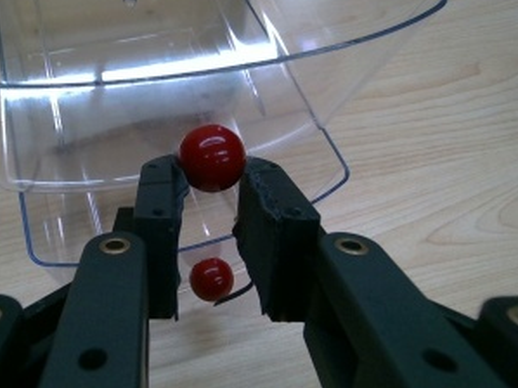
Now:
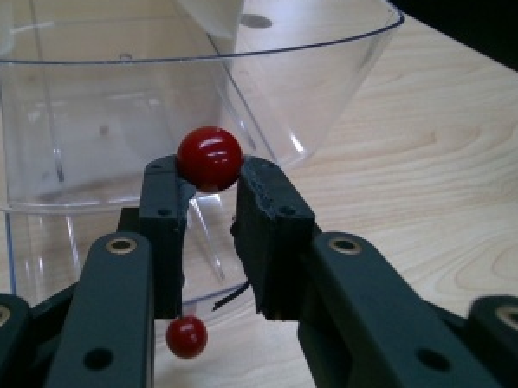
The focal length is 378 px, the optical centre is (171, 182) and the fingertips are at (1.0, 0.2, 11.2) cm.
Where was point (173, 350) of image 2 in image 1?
[197, 293]
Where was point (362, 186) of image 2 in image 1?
[395, 123]
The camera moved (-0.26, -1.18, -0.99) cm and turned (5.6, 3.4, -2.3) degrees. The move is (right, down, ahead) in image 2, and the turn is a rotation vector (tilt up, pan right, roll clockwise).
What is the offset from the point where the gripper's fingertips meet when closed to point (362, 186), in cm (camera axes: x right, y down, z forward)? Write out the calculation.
In image 1: (395, 123)
Lens distortion: small
With the camera's turn undone = (395, 123) rotated by (-5.6, -3.4, 2.3) degrees = (365, 170)
Parallax in y = 170 − 186 = -16 px
Pixels from centre = 170 − 182 = -12 px
Depth = (focal length × move down − pixels from centre × move ahead) ÷ parallax = (378 × (-1.18) − (-12) × (-0.99)) ÷ (-16) = (-446.04 − 11.88) ÷ (-16) = -457.92 ÷ (-16) = 28.6 cm
Right of the camera = (x − centre x) × depth ÷ focal length = (362 − 171) × 28.6 ÷ 378 = 14.5 cm
Down from the camera = (y − centre y) × depth ÷ focal length = (186 − 182) × 28.6 ÷ 378 = 0.3 cm
From the fingertips = (right, down, depth) − fingertips = (14.5, 0.3, 28.6) − (1.0, 0.2, 11.2) = (13.5, 0.1, 17.4) cm
Would the fingertips close on that exact spot? no
